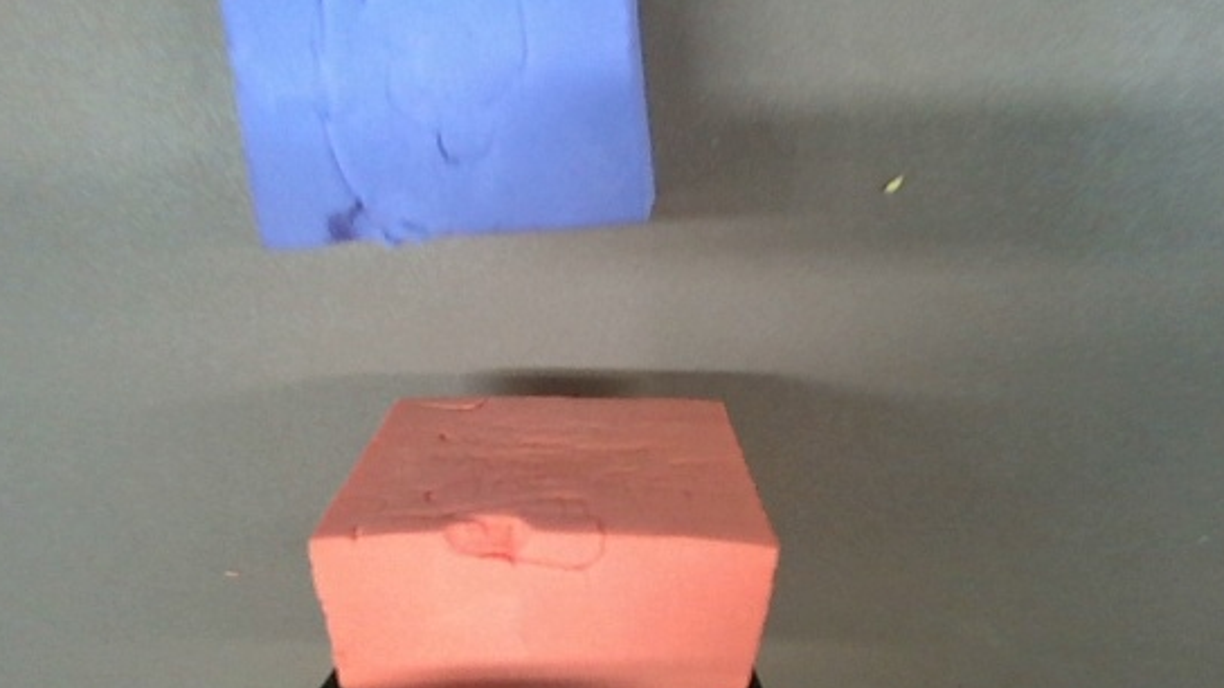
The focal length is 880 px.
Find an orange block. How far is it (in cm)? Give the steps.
Pixel: (543, 569)
Opposite edges: (331, 645), (757, 645)
Apparent size = 757 − 331 = 426 px
Physical size ≈ 5.8 cm
Distance from the camera = focal length × physical size ÷ apparent size = 880 × 5.8 ÷ 426 = 12.0 cm
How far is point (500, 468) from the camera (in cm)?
13.2
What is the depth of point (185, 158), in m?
0.193
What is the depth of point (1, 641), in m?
0.228
